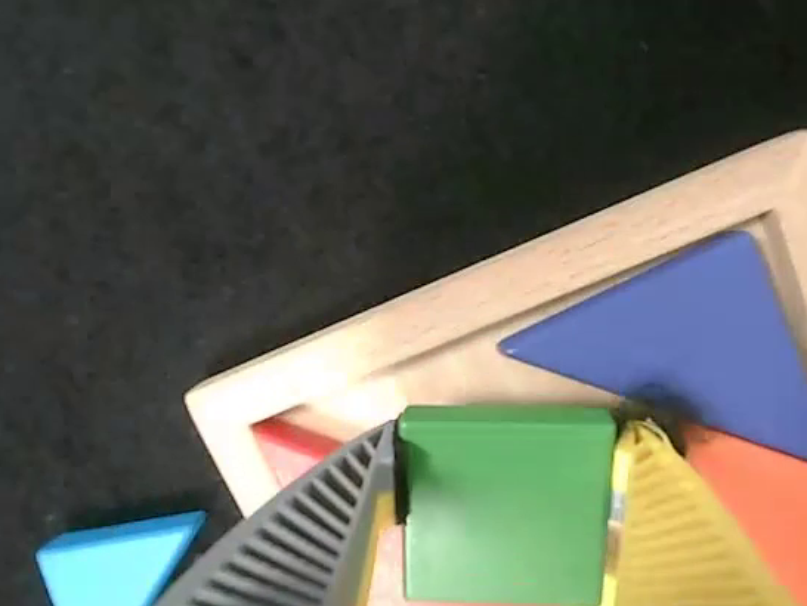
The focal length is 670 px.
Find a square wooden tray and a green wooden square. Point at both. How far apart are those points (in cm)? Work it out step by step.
Square wooden tray: at (421, 348), depth ≈ 12.3 cm
Green wooden square: at (510, 481), depth ≈ 11.6 cm
Gap in the image plane ≈ 2.8 cm
Depth gap = 12.3 - 11.6 = 0.7 cm
Straight-line distance = √(gap in the image plane² + depth gap²) = √(2.8² + 0.7²) = 2.9 cm
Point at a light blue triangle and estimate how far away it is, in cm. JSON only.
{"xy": [105, 574], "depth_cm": 13.4}
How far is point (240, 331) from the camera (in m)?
0.132
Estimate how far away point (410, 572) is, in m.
0.123
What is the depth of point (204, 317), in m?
0.132
